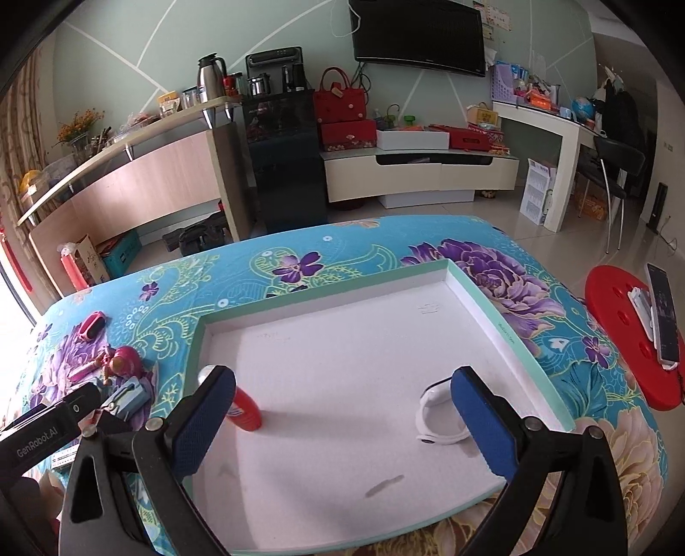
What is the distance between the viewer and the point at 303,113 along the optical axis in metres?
0.947

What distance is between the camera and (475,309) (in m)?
0.253

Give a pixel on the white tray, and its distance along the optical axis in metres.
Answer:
(527, 359), 0.182 metres

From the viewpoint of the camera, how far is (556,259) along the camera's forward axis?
104.7 cm

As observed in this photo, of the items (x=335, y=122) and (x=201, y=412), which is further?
(x=335, y=122)

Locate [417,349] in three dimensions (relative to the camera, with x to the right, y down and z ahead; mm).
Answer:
(72, 52, 237)

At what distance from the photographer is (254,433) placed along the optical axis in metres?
0.187

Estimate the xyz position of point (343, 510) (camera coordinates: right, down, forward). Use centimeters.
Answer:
(0.2, 15.1, 13.7)

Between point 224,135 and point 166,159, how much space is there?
1.589ft

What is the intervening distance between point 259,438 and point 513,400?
0.218 metres

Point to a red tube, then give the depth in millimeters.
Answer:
(246,410), 170 millimeters

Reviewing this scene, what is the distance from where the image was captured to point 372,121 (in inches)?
47.54

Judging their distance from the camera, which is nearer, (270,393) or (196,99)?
(270,393)

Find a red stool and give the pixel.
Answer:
[620,338]

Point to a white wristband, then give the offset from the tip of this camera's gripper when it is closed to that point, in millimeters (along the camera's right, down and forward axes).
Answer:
(436, 417), offset (75, 62, 55)

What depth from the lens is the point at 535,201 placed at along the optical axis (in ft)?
4.094

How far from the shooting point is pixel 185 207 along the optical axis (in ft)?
4.131

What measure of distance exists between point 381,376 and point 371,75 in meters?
1.666

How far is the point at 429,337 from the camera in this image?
24.5 cm

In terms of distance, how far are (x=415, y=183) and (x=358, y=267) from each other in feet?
3.950

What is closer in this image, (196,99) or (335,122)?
(196,99)
